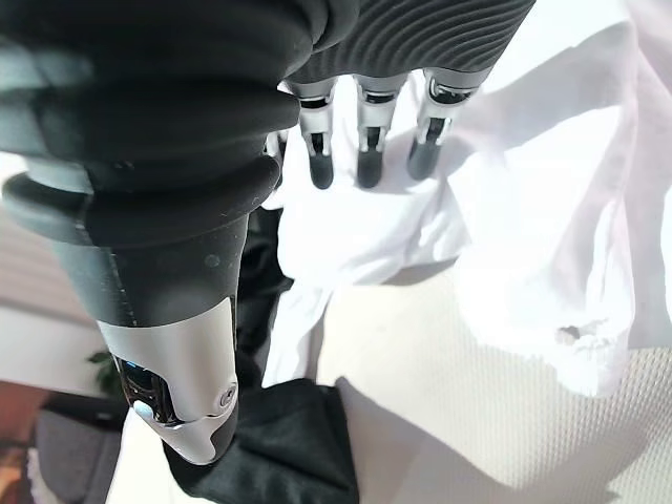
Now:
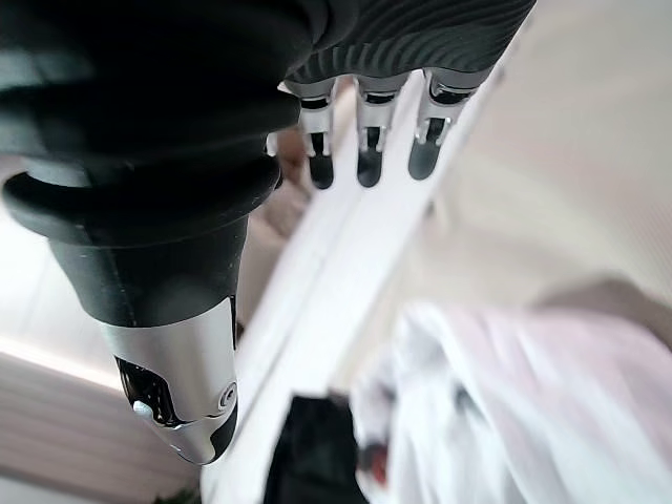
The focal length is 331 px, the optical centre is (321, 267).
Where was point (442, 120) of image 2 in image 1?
on the gripper
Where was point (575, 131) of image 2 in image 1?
out of view
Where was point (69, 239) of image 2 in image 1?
on the gripper
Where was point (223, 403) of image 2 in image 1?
on the gripper
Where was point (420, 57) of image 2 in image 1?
on the gripper
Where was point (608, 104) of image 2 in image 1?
out of view
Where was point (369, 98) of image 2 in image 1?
on the gripper
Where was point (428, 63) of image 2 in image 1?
on the gripper
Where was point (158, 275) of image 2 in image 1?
on the gripper
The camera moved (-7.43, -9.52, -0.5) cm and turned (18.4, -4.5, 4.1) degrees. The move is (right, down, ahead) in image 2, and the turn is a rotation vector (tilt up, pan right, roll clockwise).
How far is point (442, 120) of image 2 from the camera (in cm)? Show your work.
Same point in image 1: it moves with the camera, so can't triangulate
Estimated depth ≈ 13.9 cm
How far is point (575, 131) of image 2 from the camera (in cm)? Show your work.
Same point in image 1: out of view, so can't triangulate
Estimated depth ≈ 32.3 cm
